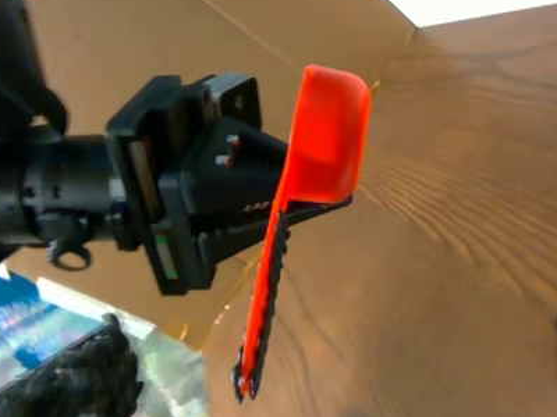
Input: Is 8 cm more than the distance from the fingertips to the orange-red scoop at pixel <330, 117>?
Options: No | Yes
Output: No
